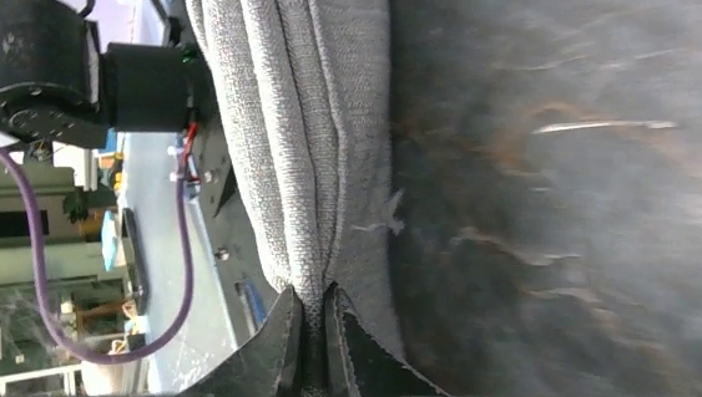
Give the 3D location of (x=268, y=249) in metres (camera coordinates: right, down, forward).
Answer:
(-0.022, 0.014, 0.144)

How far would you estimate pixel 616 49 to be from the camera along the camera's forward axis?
4.90 inches

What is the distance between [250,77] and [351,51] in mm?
30

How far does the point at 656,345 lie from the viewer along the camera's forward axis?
0.117 metres

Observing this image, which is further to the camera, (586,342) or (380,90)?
(380,90)

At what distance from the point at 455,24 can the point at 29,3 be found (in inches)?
10.80

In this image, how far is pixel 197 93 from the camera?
15.00 inches

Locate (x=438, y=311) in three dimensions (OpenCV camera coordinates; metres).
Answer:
(0.029, 0.038, 0.180)

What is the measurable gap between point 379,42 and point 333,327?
3.54 inches

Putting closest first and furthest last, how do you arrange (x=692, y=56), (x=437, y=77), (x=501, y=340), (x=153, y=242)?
1. (x=692, y=56)
2. (x=501, y=340)
3. (x=437, y=77)
4. (x=153, y=242)

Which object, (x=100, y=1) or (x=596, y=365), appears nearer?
(x=596, y=365)

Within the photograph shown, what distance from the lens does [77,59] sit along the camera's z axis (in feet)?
1.074

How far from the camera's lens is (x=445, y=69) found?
174 millimetres

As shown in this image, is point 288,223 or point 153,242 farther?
point 153,242

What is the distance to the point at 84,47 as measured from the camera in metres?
0.335

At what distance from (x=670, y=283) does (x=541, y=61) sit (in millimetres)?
62

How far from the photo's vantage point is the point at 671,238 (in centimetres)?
11.4

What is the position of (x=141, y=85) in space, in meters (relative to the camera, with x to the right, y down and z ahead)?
(-0.143, -0.077, 0.365)

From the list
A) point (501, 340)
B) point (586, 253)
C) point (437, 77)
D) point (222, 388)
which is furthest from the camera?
point (437, 77)

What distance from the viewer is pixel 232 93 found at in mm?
147

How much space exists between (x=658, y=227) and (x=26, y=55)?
329 mm

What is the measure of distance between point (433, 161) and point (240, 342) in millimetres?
225

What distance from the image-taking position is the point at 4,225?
156.01 inches
